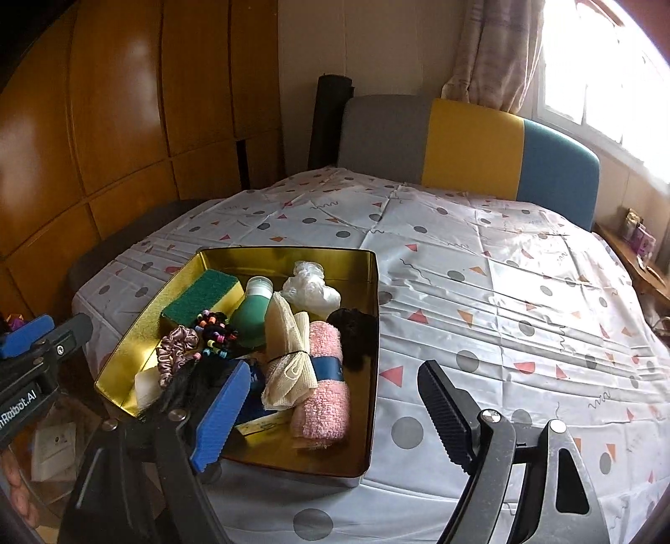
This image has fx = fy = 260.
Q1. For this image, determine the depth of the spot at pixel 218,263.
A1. 37.9 centimetres.

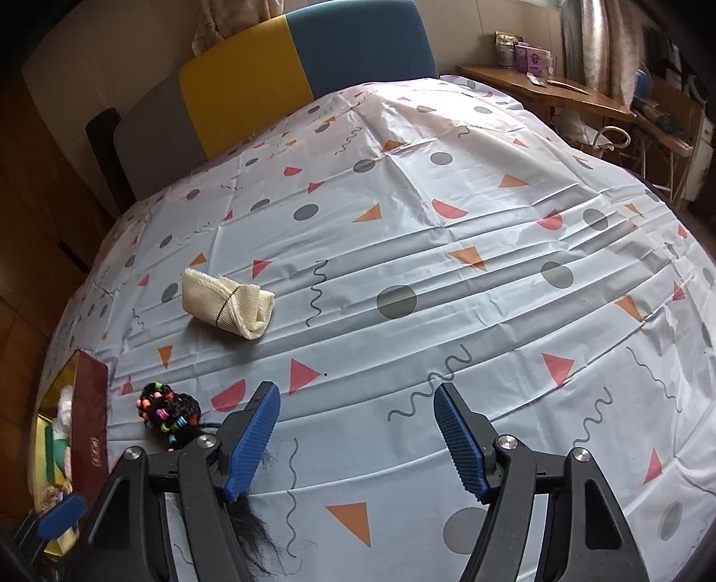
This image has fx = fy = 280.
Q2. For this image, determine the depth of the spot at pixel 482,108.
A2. 32.0 centimetres.

